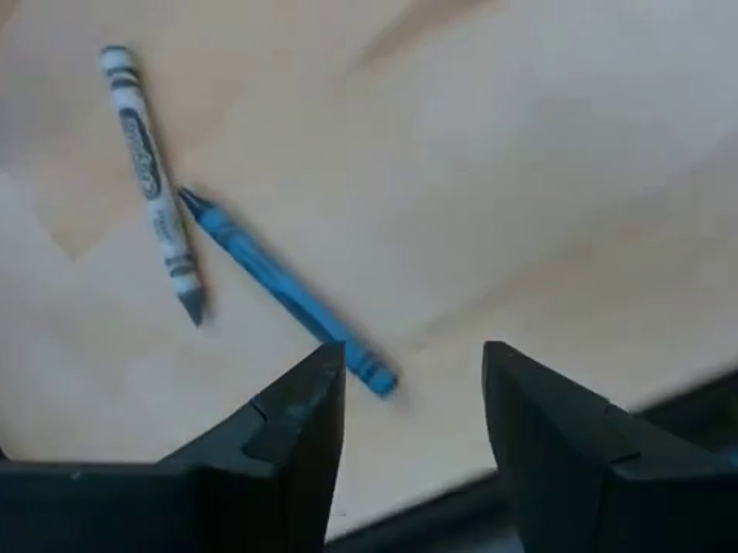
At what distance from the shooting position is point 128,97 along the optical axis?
15.6cm

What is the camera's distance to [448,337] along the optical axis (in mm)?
149

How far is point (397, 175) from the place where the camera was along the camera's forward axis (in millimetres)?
142

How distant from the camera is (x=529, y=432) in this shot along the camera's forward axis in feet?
0.260

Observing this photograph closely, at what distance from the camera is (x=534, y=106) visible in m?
0.126

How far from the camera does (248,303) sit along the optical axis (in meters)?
0.168

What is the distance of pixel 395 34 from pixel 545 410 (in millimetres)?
105

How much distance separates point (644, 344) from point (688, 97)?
0.205ft

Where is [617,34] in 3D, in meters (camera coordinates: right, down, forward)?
(0.059, -0.057, 0.117)

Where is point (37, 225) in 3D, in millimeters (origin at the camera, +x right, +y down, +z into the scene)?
(-126, -20, 189)

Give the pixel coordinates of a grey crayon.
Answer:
(151,182)

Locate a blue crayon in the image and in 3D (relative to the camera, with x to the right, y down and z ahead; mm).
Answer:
(282, 289), at (-27, 4, 157)

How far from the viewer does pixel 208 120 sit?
15.6 cm

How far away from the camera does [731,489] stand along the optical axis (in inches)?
1.62

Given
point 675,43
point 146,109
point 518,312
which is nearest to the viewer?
point 675,43

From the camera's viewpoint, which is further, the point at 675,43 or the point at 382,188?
the point at 382,188

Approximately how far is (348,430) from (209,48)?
0.423 feet

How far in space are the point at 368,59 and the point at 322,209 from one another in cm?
4.4

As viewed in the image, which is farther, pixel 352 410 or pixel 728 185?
pixel 352 410
